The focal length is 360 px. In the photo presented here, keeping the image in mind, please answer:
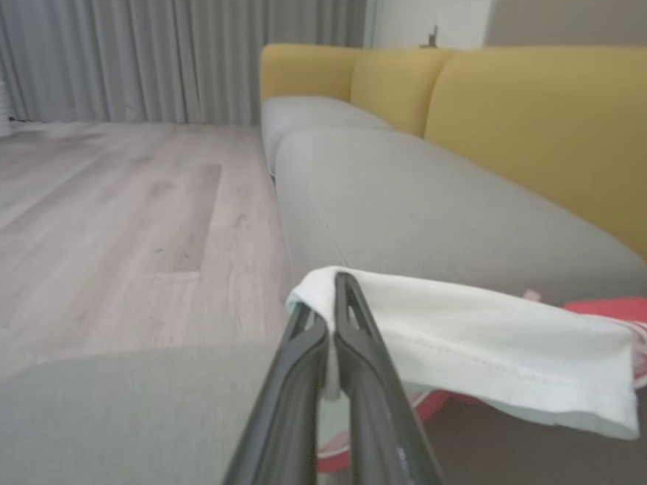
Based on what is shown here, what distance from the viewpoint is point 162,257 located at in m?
1.16

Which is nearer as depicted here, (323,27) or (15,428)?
(15,428)

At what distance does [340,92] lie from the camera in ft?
8.47

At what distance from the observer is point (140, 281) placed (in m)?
1.04

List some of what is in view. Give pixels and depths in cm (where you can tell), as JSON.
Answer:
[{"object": "wooden floor", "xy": [43, 212], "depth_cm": 142.2}, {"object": "garment", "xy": [484, 345]}, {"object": "yellow backrest", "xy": [594, 140], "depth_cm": 74.7}]

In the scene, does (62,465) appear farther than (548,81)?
No

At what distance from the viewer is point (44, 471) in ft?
0.68

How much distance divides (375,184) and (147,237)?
2.963 feet

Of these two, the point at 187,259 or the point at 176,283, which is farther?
the point at 187,259

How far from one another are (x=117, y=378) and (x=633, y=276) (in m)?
0.73

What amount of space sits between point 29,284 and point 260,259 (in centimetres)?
65.0

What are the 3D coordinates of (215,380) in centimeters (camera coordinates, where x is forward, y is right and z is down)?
(28.4, -8.7, 11.1)

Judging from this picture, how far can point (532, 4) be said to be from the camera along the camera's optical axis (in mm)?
1331

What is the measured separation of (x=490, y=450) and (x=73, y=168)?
2.31m

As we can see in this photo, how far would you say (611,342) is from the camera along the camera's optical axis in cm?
12.9

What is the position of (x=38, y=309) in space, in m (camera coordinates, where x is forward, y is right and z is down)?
(0.900, -0.728, 0.170)

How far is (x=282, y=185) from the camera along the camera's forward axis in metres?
1.12

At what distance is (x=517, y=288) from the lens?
49.8 centimetres
